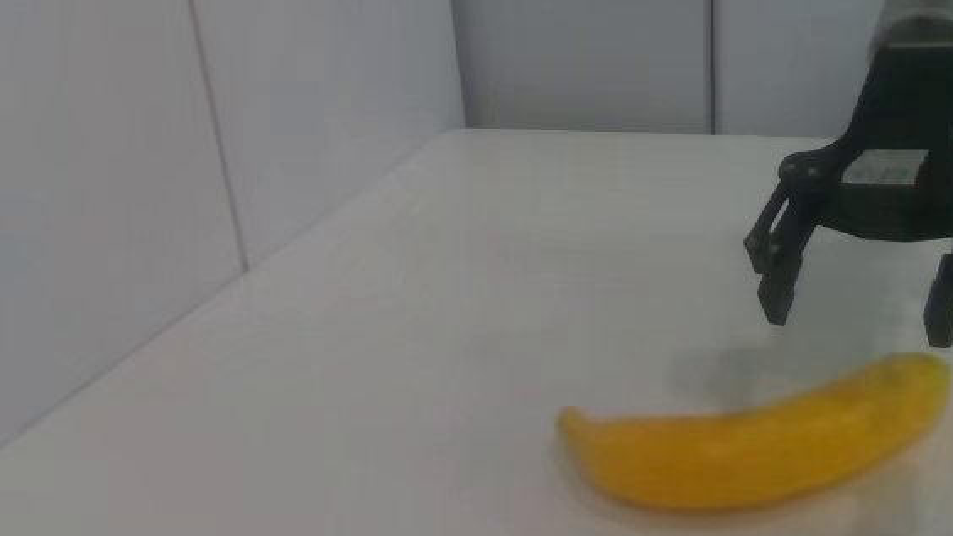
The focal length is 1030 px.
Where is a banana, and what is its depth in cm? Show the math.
Location: (761, 457)
Opposite edges: (582, 470), (940, 412)
Size in pixels = √((940 - 582)² + (470 - 412)²) = 363 px
Physical size ≈ 16.1 cm
Depth = focal length · physical size / size in pixels = 1030 · 16.1 / 363 = 45.7 cm
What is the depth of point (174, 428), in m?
0.519
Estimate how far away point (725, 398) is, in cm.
50.1
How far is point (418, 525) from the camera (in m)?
0.431
